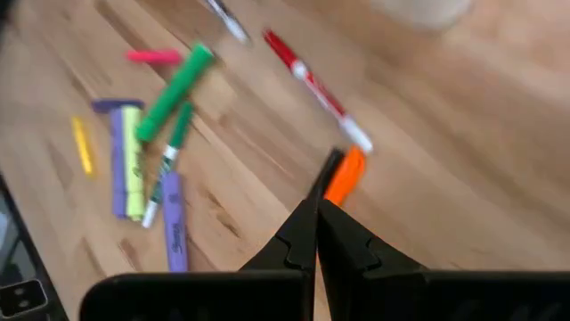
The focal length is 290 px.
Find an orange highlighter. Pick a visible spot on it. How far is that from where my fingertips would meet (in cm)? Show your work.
Where the fingertips would meet: pixel (317, 210), depth ≈ 10.9 cm
Orange highlighter: pixel (349, 172), depth ≈ 20.9 cm
Forward = object depth − fingertip depth = 20.9 − 10.9 = 10.0 cm
Right of the fingertips ≈ 3.2 cm
Down from the fingertips ≈ -1.0 cm
Total distance = √(forward² + right² + down²) = √(10.0² + 3.2² + (-1.0)²) = 10.5 cm
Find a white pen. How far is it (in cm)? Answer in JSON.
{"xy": [230, 21], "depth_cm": 27.0}
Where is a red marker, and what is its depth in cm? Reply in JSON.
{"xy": [301, 72], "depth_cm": 23.4}
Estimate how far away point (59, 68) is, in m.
0.409
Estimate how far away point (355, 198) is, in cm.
21.3
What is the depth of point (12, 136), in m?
0.460
